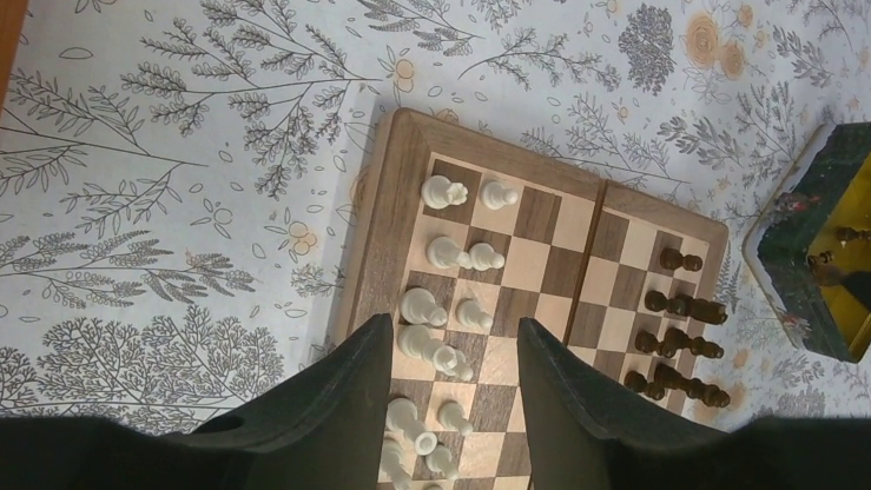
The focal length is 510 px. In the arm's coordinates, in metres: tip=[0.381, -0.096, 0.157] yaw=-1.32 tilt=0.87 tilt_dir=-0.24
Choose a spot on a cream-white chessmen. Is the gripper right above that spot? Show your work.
Cream-white chessmen: at (442, 192)
Going straight down, the gripper lands at: (326, 266)
Offset right in the image ≈ 0.052 m
Offset up in the image ≈ 0.040 m
Image right, in the arm's axes = (cos(yaw), sin(yaw)) = (cos(-1.32), sin(-1.32)) = (0.248, -0.969)
Image up, in the arm's axes = (-sin(yaw), cos(yaw)) = (0.969, 0.248)
Move = offset right × image right + offset up × image up = 0.052 × (0.248, -0.969) + 0.040 × (0.969, 0.248) = (0.052, -0.040) m
Target = tip + move = (0.381, -0.096) + (0.052, -0.040) = (0.433, -0.136) m
Distance to move = √(0.052² + (-0.040)²) = 0.066 m
Lined up (within 0.02 m)? 0.066 ≥ 0.02, so no
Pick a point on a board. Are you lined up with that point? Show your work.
Board: at (540, 231)
Going straight down, the gripper lands at: (326, 266)
Offset right in the image ≈ 0.123 m
Offset up in the image ≈ 0.018 m
Image right, in the arm's axes = (cos(yaw), sin(yaw)) = (cos(-1.32), sin(-1.32)) = (0.248, -0.969)
Image up, in the arm's axes = (-sin(yaw), cos(yaw)) = (0.969, 0.248)
Move = offset right × image right + offset up × image up = 0.123 × (0.248, -0.969) + 0.018 × (0.969, 0.248) = (0.048, -0.115) m
Target = tip + move = (0.381, -0.096) + (0.048, -0.115) = (0.429, -0.211) m
Distance to move = √(0.048² + (-0.115)²) = 0.125 m
Lined up (within 0.02 m)? 0.125 ≥ 0.02, so no
